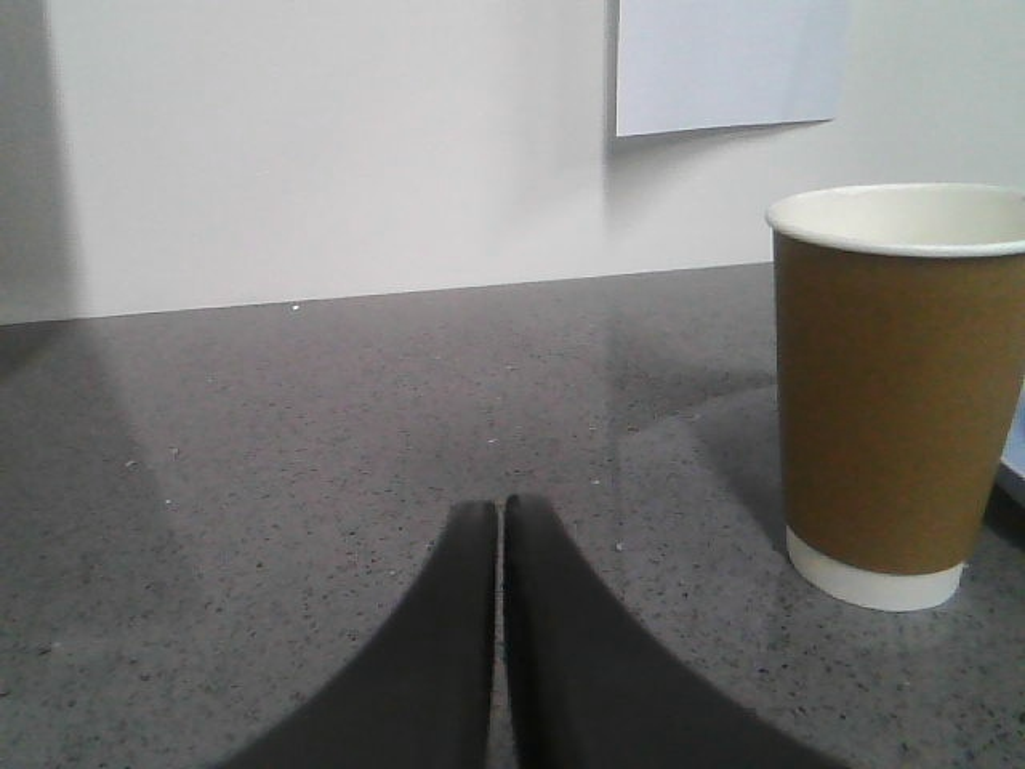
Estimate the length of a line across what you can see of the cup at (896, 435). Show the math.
Real span ~ 15.0 cm
Endpoints: (896, 185), (896, 609)
Span in pixels = 609 - 185 = 424 px
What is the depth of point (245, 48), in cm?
57.6
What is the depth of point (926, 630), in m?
0.251
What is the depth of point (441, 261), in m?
0.650
